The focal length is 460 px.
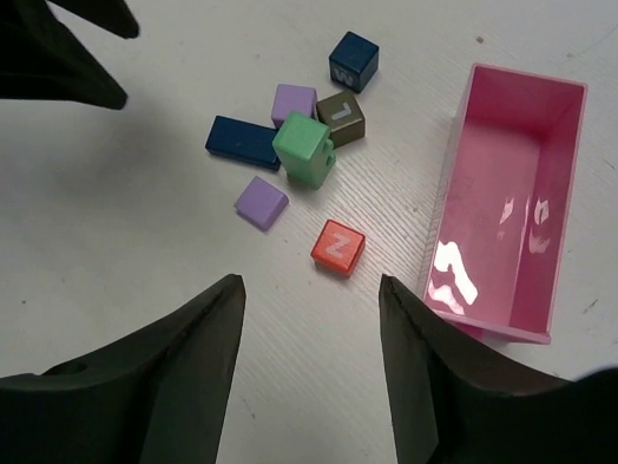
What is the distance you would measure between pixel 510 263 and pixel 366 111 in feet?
0.537

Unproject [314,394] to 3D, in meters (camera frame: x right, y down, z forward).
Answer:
(0.004, 0.116, 0.329)

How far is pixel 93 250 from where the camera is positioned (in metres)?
0.374

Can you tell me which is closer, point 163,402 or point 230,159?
point 163,402

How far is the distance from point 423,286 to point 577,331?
0.132m

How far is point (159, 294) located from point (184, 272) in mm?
25

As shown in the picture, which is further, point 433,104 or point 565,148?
point 433,104

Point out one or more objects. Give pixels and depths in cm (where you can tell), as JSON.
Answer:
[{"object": "pink rectangular tray", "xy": [490, 318]}, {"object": "red cube", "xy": [339, 247], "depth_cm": 32.1}]

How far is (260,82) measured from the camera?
0.392 meters

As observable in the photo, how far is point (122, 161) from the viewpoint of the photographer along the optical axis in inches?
15.34

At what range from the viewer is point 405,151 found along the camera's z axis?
1.192 feet

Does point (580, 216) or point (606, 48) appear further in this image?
point (606, 48)

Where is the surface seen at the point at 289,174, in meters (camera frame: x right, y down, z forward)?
(-0.015, -0.045, 0.363)

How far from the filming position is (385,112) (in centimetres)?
37.3

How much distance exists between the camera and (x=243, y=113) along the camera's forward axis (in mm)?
387

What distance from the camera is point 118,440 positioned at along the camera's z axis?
6.4 centimetres

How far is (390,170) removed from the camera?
1.184 ft

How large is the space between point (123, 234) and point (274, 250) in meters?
0.123
